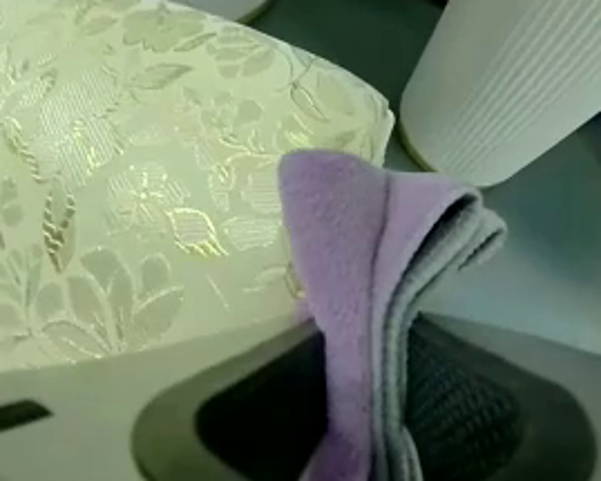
Based on this photo, what's the distance between the folded purple cloth at pixel (374, 300) and the point at (550, 155)?
[1] 1.41 m
[2] 0.78 m
[2] 0.78 m
Say how far the point at (546, 206) is from the point at (280, 269).
[1] 1.28 m
[2] 0.71 m
[3] 2.32 m
[2] 0.71 m
What's the distance from my viewpoint to the folded purple cloth at pixel (374, 300)?
[1] 0.02 m
[2] 0.04 m
[3] 0.01 m
[4] 0.10 m
[4] 0.10 m
